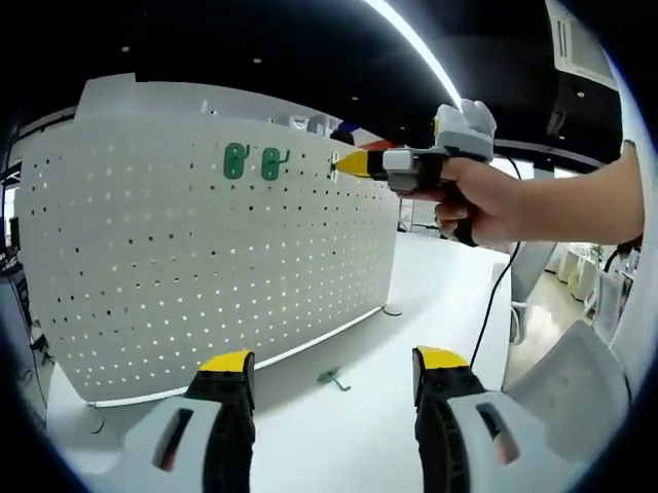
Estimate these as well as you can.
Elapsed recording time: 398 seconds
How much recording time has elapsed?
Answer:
398 seconds
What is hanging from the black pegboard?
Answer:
The pegboard is white; green hooks hang on it.
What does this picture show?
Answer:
A wide-angle view of a white pegboard standing on a white table, with green hooks and a person's hand holding a yellow-tipped gripper device up to the board.
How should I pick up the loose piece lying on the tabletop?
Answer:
Grip its flat body gently, leaving the hook end free.
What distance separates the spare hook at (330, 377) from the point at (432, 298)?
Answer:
About 446 mm apart.
